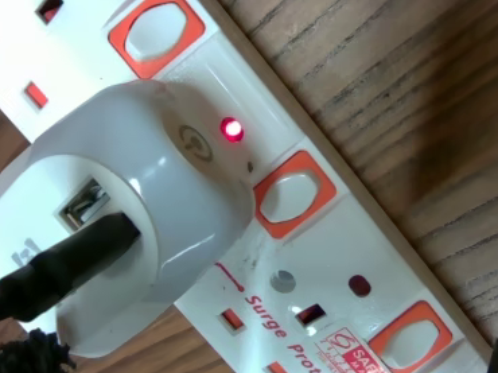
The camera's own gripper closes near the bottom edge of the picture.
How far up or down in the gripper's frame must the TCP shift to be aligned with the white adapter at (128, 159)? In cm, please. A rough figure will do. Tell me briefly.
It's 4 cm up.
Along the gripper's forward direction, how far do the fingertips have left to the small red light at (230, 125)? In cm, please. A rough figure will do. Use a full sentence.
Moving straight along its axis, the tool tip reaches the level of the small red light at (230, 125) after 4 cm.
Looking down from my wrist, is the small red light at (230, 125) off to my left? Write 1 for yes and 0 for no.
1
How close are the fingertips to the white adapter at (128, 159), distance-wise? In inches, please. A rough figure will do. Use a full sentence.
Distance from the claw tips to the white adapter at (128, 159) is estimated at 2 in.
